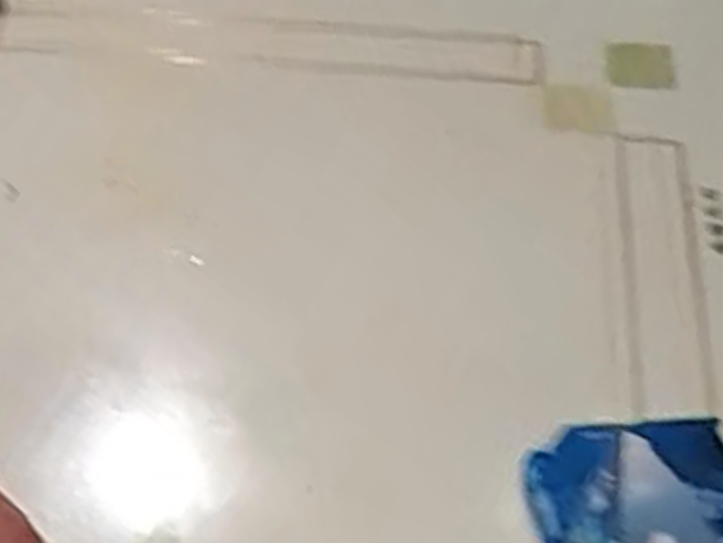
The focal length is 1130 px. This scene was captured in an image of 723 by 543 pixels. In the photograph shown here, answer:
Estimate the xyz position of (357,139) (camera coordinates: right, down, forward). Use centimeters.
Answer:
(-0.3, -8.8, 76.5)

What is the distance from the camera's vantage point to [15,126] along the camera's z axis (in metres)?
0.749

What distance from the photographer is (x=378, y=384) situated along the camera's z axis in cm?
65.5

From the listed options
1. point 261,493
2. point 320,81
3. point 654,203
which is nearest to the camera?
point 261,493

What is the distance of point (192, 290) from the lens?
67.9cm

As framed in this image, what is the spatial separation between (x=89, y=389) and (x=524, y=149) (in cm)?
31.2

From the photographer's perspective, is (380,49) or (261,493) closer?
(261,493)

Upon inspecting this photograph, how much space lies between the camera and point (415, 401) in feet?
2.131

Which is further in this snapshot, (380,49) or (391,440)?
(380,49)

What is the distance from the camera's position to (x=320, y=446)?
0.638m

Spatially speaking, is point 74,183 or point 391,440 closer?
point 391,440

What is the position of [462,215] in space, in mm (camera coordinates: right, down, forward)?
(65, -36, 727)

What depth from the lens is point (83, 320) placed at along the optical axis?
65.9cm

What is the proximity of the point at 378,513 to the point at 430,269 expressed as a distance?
0.528 feet

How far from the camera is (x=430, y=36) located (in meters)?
0.808

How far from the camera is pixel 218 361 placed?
658 mm

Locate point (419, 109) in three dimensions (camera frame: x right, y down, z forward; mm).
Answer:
(40, -110, 776)

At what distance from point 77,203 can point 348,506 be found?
0.249 m

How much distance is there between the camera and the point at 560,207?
0.711 metres

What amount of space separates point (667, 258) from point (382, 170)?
19.3 centimetres

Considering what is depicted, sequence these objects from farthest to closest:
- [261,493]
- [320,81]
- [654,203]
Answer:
[320,81]
[654,203]
[261,493]

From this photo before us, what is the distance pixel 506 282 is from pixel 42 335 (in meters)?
0.278

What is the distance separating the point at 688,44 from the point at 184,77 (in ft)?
1.144
